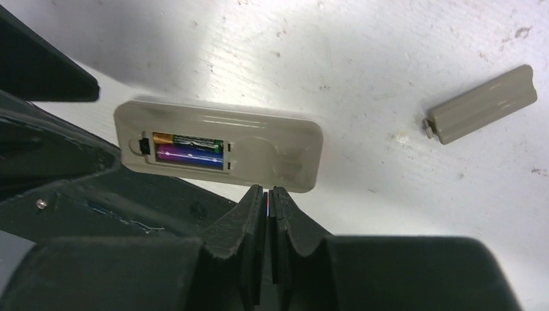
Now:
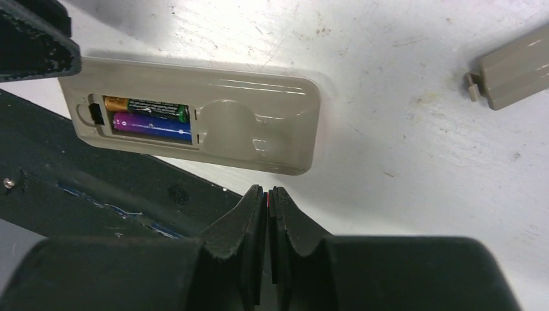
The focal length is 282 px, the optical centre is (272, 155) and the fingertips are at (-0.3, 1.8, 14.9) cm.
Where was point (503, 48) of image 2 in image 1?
[447, 103]
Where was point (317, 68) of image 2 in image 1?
[319, 113]
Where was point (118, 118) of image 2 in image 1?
[163, 150]
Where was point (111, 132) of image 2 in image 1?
[155, 160]
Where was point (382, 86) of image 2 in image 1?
[366, 126]
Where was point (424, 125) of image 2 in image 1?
[397, 154]
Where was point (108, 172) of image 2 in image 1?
[137, 193]
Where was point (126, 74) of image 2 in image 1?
[172, 115]
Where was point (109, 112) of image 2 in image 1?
[156, 144]
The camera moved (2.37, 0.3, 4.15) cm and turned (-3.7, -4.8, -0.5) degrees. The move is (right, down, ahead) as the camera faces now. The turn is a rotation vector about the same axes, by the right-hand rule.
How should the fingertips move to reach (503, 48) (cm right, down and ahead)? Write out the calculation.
Match in image 1: (447, 103)
Lens distortion: small
Corrected for the turn = (447, 103) rotated by (3.7, 4.8, 0.5) degrees = (485, 82)
Shift in y = 82 − 48 = 34 px
Pixels from centre = 82 − 155 = -73 px
Depth = (focal length × move down − pixels from centre × move ahead) ÷ shift = (282 × 0.3 − (-73) × 4.15) ÷ 34 = (84.6 − (-302.95)) ÷ 34 = 387.55 ÷ 34 = 11.4 cm
Right of the camera ≈ 9.5 cm
Down from the camera ≈ -4.4 cm
From the fingertips = (right, down, depth) − fingertips = (9.5, -4.4, 11.4) − (-0.3, 1.8, 14.9) = (9.8, -6.2, -3.5) cm
Between the fingers? no
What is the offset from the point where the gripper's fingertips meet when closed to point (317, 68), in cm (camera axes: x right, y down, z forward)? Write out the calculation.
Match in image 1: (319, 113)
Lens distortion: small
Corrected for the turn = (319, 113) rotated by (3.7, 4.8, 0.5) degrees = (345, 94)
Shift in x = 345 − 317 = 28 px
Pixels from centre = 345 − 272 = 73 px
Depth = (focal length × move right − pixels from centre × move ahead) ÷ shift = (282 × 2.37 − 73 × 4.15) ÷ 28 = (668.34 − 302.95) ÷ 28 = 365.39 ÷ 28 = 13.0 cm
Right of the camera = (x − centre x) × depth ÷ focal length = (317 − 272) × 13.0 ÷ 282 = 2.1 cm
Down from the camera = (y − centre y) × depth ÷ focal length = (68 − 155) × 13.0 ÷ 282 = -4.0 cm
From the fingertips = (right, down, depth) − fingertips = (2.1, -4.0, 13.0) − (-0.3, 1.8, 14.9) = (2.4, -5.8, -1.9) cm
Between the fingers? no
